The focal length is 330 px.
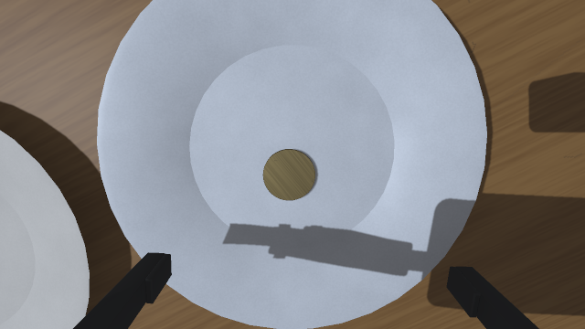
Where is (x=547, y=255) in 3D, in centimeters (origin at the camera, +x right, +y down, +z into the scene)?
(13.0, 4.7, 16.8)

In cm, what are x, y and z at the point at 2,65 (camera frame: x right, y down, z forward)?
(-13.4, -4.6, 15.2)

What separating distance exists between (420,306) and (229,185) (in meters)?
0.12

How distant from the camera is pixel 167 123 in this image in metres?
0.15

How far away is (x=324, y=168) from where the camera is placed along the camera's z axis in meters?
0.16

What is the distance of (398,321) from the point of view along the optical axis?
0.574ft

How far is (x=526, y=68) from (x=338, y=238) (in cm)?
11.8

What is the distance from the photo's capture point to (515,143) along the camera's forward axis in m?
0.16

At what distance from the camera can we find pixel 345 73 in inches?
5.86

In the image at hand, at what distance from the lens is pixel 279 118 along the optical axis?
0.499 ft

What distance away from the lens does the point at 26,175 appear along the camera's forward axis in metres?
0.15

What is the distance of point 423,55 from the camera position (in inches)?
5.50

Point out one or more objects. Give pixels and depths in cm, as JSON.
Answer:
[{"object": "plate", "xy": [312, 97], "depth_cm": 15.1}, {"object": "coin", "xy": [289, 175], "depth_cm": 15.5}]

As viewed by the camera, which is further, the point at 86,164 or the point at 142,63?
the point at 86,164

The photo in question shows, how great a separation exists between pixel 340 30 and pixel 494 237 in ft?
0.42

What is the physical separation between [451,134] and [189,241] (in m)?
0.13
